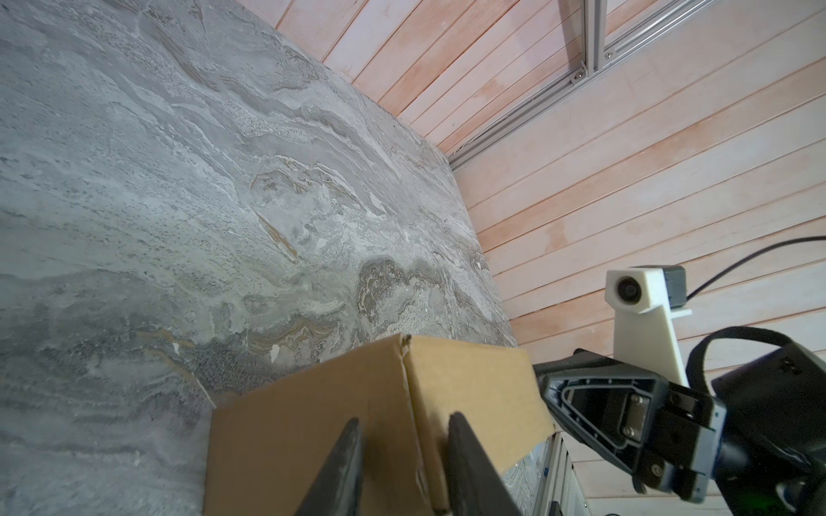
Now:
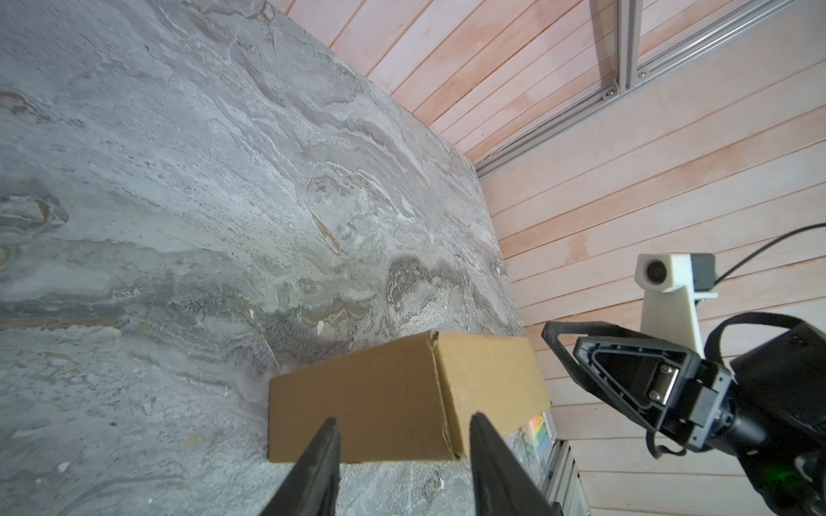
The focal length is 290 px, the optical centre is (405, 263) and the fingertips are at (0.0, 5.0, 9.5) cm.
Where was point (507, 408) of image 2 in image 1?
[503, 435]
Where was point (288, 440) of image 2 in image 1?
[222, 505]
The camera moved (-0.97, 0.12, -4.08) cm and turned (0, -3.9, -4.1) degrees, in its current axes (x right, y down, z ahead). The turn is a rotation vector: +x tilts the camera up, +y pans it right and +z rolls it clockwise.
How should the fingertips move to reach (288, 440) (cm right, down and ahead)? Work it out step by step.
In image 1: (222, 505)
Lens distortion: small
Without the rotation = (222, 505) rotated by (0, 3.9, 4.1) degrees = (233, 483)
Disparity in x = 233 - 288 = -55 px
Pixels from centre = 233 - 405 = -172 px
Depth = (focal length · move right - pixels from centre · move ahead) / disparity = (290 · (-0.97) - (-172) · (-4.08)) / (-55) = (-281.3 - 701.76) / (-55) = -983.06 / (-55) = 17.9 cm
Right of the camera ≈ -7.2 cm
Down from the camera ≈ 10.2 cm
From the fingertips = (right, down, depth) - fingertips = (-7.2, 10.2, 17.9) - (0.0, 5.0, 9.5) = (-7.2, 5.2, 8.4) cm
Would closing now pinch that exact spot? no
